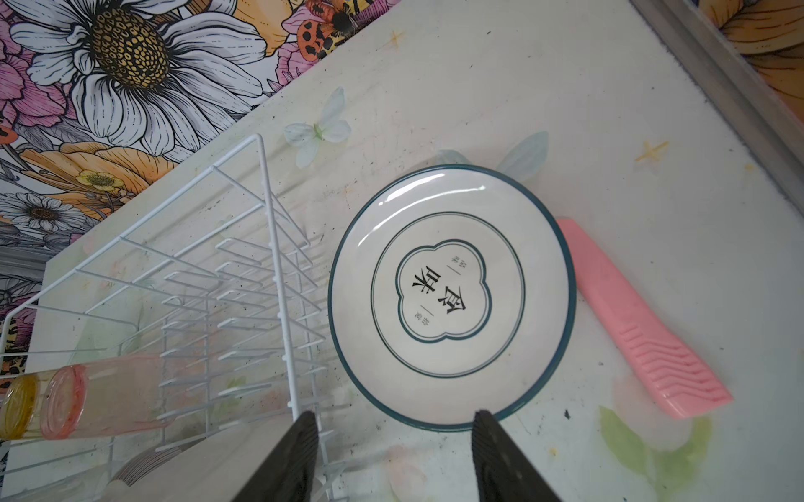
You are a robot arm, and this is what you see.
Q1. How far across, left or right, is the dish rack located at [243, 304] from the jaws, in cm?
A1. 18.8 centimetres to the left.

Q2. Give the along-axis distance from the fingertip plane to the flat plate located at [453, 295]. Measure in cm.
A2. 13.6 centimetres.

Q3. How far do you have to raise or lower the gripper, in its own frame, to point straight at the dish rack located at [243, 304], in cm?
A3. 11.5 centimetres down.

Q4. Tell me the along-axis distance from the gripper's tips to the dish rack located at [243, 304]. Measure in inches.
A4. 9.5 inches.

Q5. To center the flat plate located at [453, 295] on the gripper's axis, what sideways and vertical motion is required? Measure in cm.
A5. 5.2 centimetres to the right, 3.9 centimetres down.

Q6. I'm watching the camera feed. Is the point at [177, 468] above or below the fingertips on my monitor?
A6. Below.

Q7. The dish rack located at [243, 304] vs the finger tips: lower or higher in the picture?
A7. Higher.

